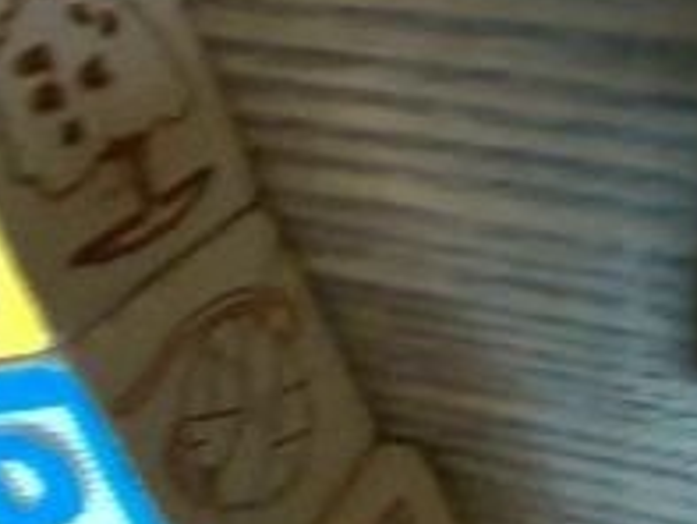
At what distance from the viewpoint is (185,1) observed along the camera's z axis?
0.377ft

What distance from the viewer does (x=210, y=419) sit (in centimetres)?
11.0

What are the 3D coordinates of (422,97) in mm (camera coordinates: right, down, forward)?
(7, -15, 107)

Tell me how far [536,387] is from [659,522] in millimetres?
19

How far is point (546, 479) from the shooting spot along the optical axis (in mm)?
122

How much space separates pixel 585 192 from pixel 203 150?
37 millimetres

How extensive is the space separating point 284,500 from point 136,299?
0.025 metres

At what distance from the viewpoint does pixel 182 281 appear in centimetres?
11.1

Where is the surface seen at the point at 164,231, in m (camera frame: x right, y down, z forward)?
(-0.016, -0.003, 0.109)

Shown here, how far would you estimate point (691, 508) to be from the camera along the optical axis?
114mm

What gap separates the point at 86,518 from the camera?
0.354ft

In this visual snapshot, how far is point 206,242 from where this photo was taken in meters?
0.114

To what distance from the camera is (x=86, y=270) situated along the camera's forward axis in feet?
0.335

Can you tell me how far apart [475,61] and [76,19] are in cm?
3.4

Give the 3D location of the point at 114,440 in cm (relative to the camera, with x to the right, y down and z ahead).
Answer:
(-1.8, 1.4, 10.2)

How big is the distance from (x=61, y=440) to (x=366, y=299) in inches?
1.27

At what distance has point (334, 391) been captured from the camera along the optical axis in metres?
0.124
